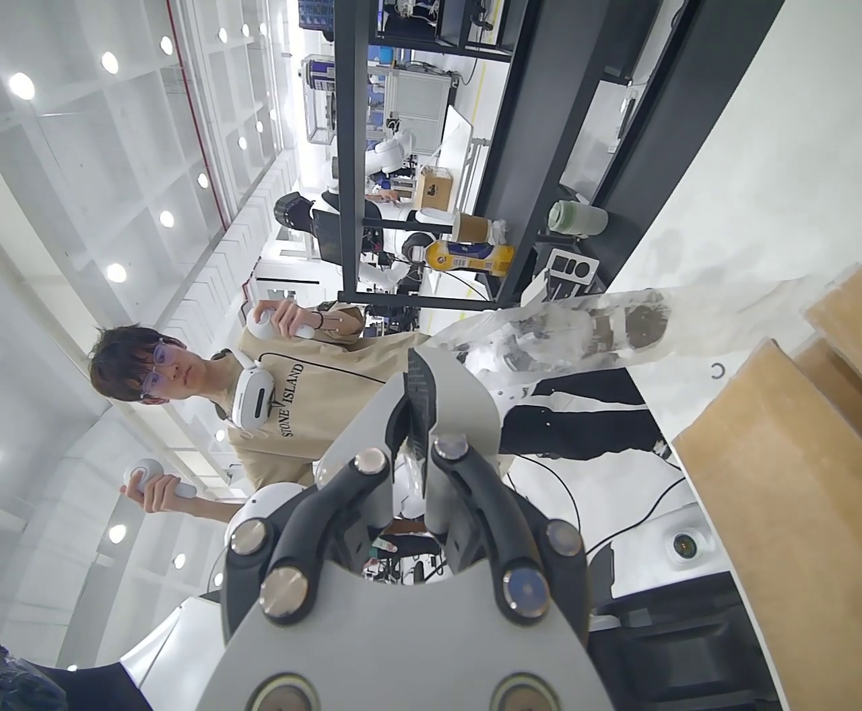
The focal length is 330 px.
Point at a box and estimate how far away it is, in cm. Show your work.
Pixel: (435, 181)
Opposite edges: (417, 186), (450, 192)
Span in pixels = √((450 - 417)² + (192 - 186)²) = 34 px
Real span ≈ 16.3 cm
Distance from the camera = focal length · real span / span in pixels = 330 · 16.3 / 34 = 158.2 cm
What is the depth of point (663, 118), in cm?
65.4
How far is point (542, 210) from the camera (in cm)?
53.3
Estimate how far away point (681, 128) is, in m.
0.615
